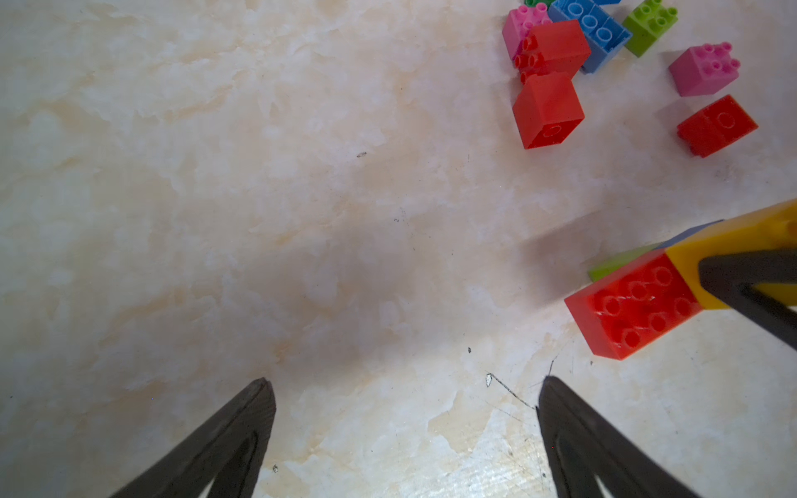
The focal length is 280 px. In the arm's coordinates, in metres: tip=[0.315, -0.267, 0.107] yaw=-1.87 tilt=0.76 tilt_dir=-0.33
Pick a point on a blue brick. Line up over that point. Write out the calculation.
Blue brick: at (607, 35)
Where the gripper would land: (398, 362)
Gap right in the image ≈ 0.177 m
Gap up in the image ≈ 0.241 m
Image right, in the arm's axes = (cos(yaw), sin(yaw)) = (cos(-1.87), sin(-1.87)) = (-0.295, -0.956)
Image up, in the arm's axes = (-sin(yaw), cos(yaw)) = (0.956, -0.295)
Move = gap right × image right + gap up × image up = 0.177 × (-0.295, -0.956) + 0.241 × (0.956, -0.295) = (0.178, -0.240) m
Target = tip + move = (0.315, -0.267) + (0.178, -0.240) = (0.493, -0.507) m
Distance to move = √(0.178² + (-0.240)²) = 0.299 m
Lined up to begin with (within 0.02 m)? 0.299 ≥ 0.02, so no
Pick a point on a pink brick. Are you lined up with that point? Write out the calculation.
Pink brick: at (704, 69)
Where the gripper would land: (398, 362)
Gap right in the image ≈ 0.252 m
Gap up in the image ≈ 0.208 m
Image right, in the arm's axes = (cos(yaw), sin(yaw)) = (cos(-1.87), sin(-1.87)) = (-0.295, -0.956)
Image up, in the arm's axes = (-sin(yaw), cos(yaw)) = (0.956, -0.295)
Move = gap right × image right + gap up × image up = 0.252 × (-0.295, -0.956) + 0.208 × (0.956, -0.295) = (0.125, -0.302) m
Target = tip + move = (0.315, -0.267) + (0.125, -0.302) = (0.440, -0.569) m
Distance to move = √(0.125² + (-0.302)²) = 0.327 m
Lined up (within 0.02 m)? 0.327 ≥ 0.02, so no
